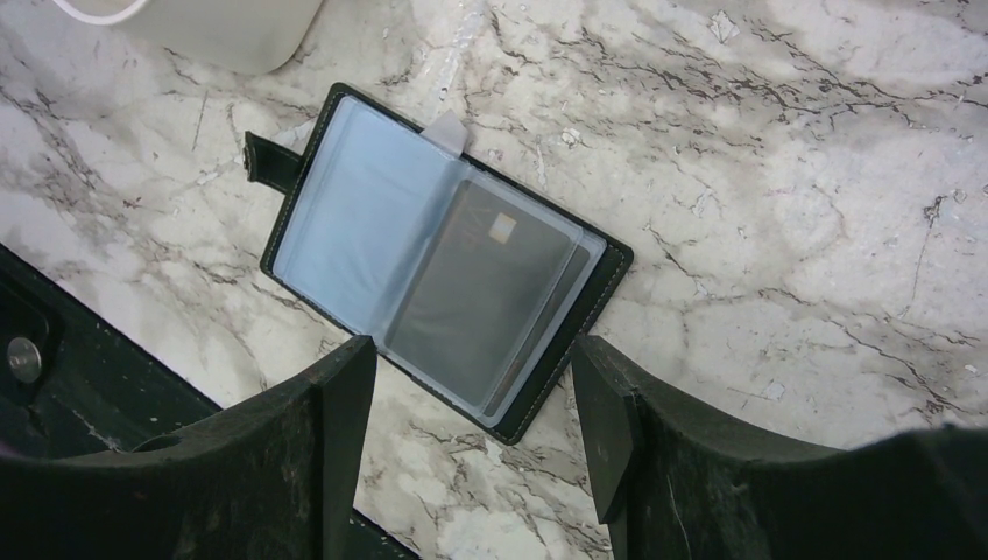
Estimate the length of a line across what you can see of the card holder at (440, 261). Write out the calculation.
True size ≈ 9.8 cm
Opposite edges: (354, 332), (467, 155)
Size in pixels = sqrt((467 - 354)^2 + (332 - 155)^2) = 210 px
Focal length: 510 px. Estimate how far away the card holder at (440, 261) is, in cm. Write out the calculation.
Depth = focal length * true size / size in pixels = 510 * 9.8 / 210 = 23.8 cm
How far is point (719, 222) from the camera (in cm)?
19.7
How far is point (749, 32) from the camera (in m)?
0.186
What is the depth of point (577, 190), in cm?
21.1
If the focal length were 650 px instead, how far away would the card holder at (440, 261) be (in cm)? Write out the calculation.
Depth = focal length * true size / size in pixels = 650 * 9.8 / 210 = 30.3 cm
